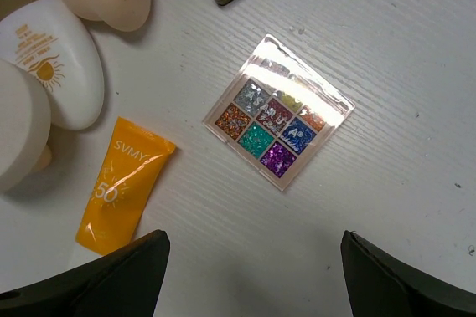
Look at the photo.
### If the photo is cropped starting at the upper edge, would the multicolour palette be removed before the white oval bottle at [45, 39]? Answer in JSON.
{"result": "no"}

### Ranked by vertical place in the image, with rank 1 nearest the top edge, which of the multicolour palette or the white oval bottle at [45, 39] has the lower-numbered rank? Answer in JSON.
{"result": "the white oval bottle"}

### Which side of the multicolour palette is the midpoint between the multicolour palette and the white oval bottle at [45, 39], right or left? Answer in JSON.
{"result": "left"}

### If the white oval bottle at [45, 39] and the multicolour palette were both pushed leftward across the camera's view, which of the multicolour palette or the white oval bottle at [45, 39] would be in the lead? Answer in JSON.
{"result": "the white oval bottle"}

